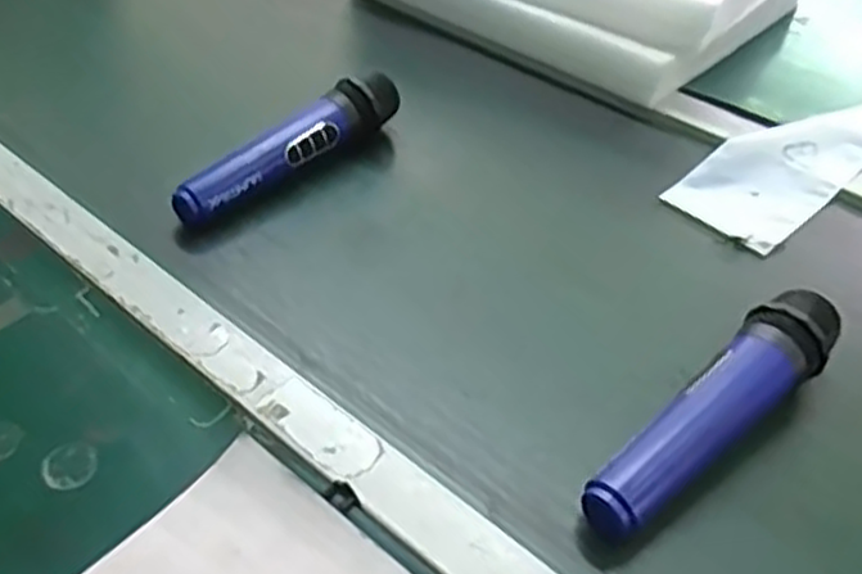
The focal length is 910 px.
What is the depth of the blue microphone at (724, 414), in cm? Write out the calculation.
Edge pixels: (595, 534), (829, 300)
True size parallel to the image plane ≈ 18.1 cm
Apparent size = sqrt((829 - 595)^2 + (534 - 300)^2) = 331 px
Distance from the camera = focal length * true size / apparent size = 910 * 18.1 / 331 = 49.8 cm
